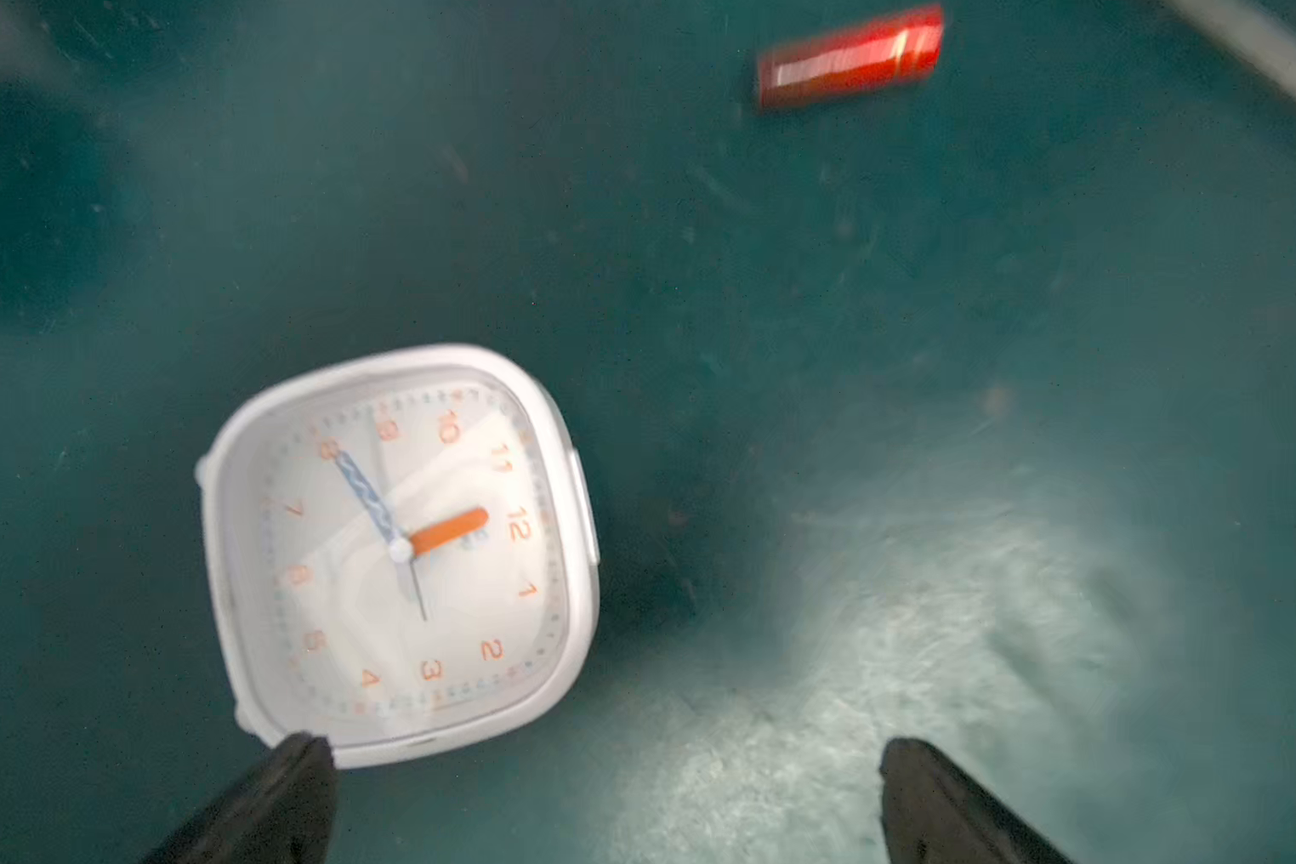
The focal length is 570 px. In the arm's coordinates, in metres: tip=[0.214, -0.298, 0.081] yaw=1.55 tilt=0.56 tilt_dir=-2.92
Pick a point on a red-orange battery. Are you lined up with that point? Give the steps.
Red-orange battery: at (866, 57)
Where the gripper would land: (645, 654)
Offset right in the picture ≈ 0.062 m
Offset up in the picture ≈ 0.153 m
Picture right, in the arm's axes = (cos(yaw), sin(yaw)) = (cos(1.55), sin(1.55)) = (0.021, 1.000)
Picture up, in the arm's axes = (-sin(yaw), cos(yaw)) = (-1.000, 0.021)
Move = offset right × picture right + offset up × picture up = 0.062 × (0.021, 1.000) + 0.153 × (-1.000, 0.021) = (-0.152, 0.065) m
Target = tip + move = (0.214, -0.298) + (-0.152, 0.065) = (0.062, -0.233) m
Length of the move = √((-0.152)² + 0.065²) = 0.165 m
Lined up (within 0.02 m)? 0.165 ≥ 0.02, so no
